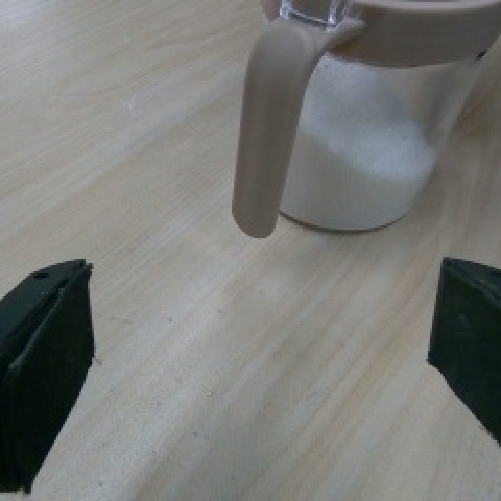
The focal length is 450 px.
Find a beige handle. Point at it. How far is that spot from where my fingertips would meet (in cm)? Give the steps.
Where the fingertips would meet: at (266, 280), depth ≈ 11.4 cm
Beige handle: at (293, 44), depth ≈ 11.5 cm
Forward = object depth - fingertip depth = 11.5 - 11.4 = 0.1 cm
Right of the fingertips ≈ 0.7 cm
Down from the fingertips ≈ -6.0 cm
Total distance = √(forward² + right² + down²) = √(0.1² + 0.7² + (-6.0)²) = 6.0 cm
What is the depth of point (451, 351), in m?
0.088
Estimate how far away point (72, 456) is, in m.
0.134
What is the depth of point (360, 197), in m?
0.178
